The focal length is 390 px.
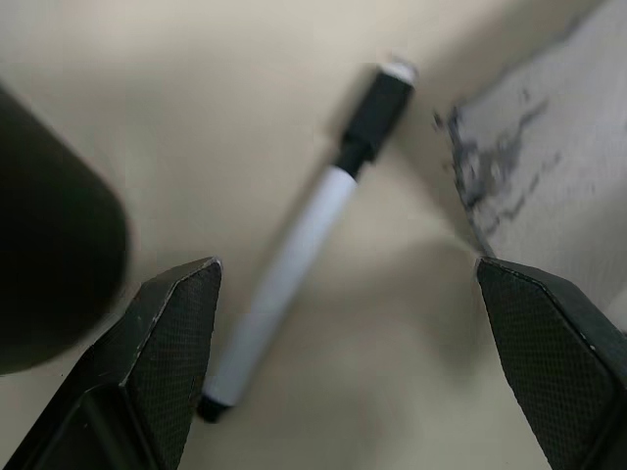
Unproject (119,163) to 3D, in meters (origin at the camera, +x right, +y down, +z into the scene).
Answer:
(-0.059, -0.023, 0.117)

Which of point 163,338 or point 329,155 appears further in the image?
point 329,155

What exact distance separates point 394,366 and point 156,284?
0.203ft

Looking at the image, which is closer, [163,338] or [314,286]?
[163,338]

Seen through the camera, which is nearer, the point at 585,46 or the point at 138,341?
the point at 138,341

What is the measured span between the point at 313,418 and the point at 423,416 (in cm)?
2.7

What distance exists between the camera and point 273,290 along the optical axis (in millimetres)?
104

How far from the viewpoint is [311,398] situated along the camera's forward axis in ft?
0.318

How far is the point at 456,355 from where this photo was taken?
0.326 ft

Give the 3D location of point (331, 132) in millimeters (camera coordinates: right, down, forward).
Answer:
(5, -32, 117)

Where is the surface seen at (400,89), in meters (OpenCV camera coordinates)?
(0.025, -0.043, 0.113)

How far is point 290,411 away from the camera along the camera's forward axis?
0.315ft

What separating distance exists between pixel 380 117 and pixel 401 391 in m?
0.074

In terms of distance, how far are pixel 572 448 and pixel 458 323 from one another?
1.60 inches

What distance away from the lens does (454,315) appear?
0.103 m

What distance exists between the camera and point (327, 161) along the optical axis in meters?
0.115

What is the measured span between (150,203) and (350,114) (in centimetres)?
6.6

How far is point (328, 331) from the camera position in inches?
4.00

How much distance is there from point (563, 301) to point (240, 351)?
7.4 cm

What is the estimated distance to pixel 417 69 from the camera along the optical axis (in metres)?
0.121

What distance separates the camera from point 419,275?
0.106m
